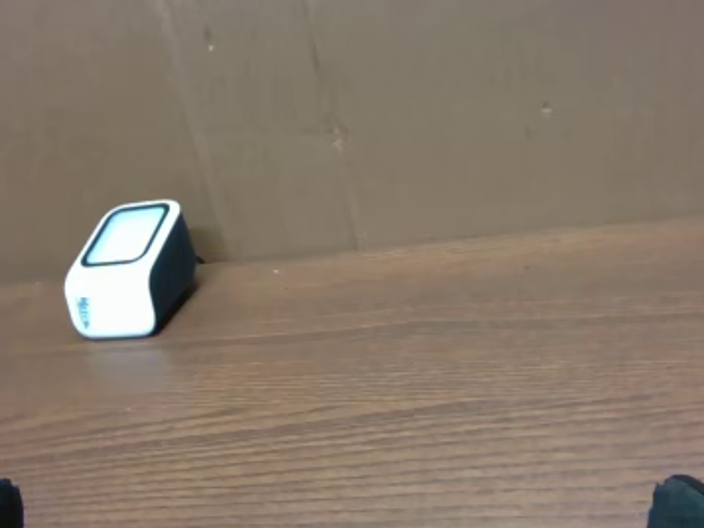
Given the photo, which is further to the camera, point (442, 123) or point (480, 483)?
point (442, 123)

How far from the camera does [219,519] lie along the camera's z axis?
35.5 cm

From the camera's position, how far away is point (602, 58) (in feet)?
1.757

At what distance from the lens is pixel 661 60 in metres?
0.527

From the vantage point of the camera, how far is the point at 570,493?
323 millimetres

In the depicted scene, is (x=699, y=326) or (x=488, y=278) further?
(x=488, y=278)

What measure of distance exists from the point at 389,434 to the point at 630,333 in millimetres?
181

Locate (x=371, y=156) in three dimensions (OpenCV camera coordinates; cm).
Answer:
(1.9, -10.3, 61.7)

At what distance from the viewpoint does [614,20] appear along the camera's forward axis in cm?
52.1

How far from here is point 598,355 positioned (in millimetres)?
420

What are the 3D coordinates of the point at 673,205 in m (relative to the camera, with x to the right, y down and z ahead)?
(0.289, -0.052, 0.575)

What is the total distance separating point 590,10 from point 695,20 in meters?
0.080

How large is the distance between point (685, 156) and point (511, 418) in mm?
319

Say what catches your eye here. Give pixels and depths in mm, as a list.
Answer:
- brown cardboard wall (511,79): 559 mm

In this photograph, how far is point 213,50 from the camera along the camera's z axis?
60.5 cm

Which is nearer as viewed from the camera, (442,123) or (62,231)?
(442,123)

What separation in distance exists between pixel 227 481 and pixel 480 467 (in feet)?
0.490

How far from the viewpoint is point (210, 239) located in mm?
700
